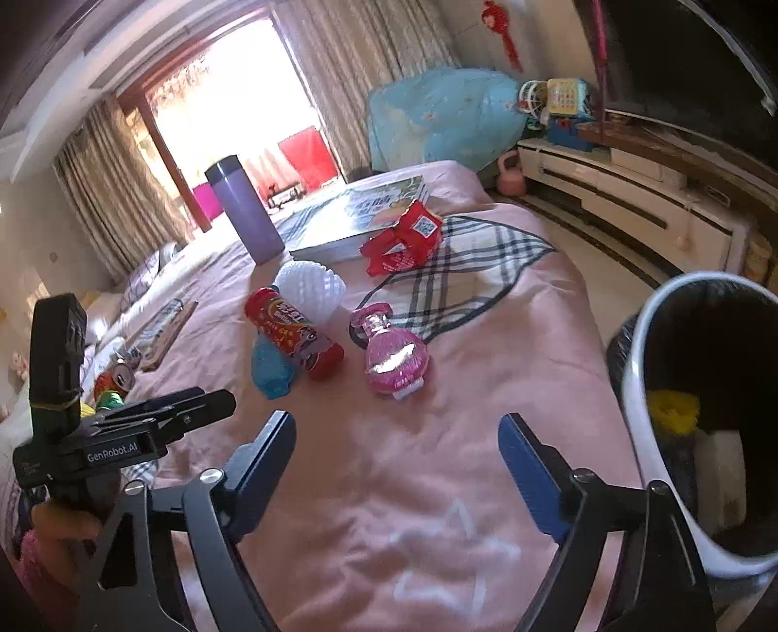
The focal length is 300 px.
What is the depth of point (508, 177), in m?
1.23
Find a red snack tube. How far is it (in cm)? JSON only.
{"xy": [292, 331], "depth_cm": 20.4}
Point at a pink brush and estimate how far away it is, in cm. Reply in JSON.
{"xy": [394, 360], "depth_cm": 17.9}
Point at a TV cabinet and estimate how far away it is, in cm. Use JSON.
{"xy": [632, 195], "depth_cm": 64.8}
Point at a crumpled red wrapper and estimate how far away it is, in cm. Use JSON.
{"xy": [404, 238], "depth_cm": 24.2}
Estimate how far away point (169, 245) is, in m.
1.61
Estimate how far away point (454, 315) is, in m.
0.20
